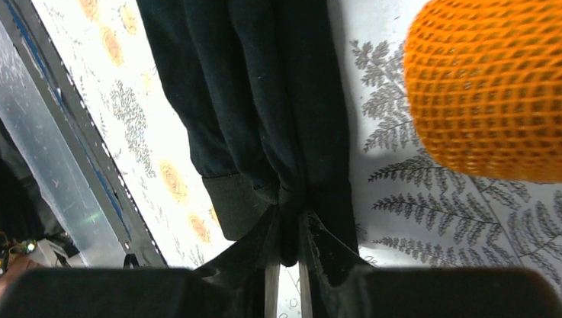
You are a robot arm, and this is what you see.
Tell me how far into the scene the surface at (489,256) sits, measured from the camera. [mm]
about 110 mm
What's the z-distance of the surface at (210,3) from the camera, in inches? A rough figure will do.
about 5 in
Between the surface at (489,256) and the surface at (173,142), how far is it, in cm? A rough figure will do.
about 20 cm
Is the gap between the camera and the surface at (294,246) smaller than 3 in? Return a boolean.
false
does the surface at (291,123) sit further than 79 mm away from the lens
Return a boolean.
true
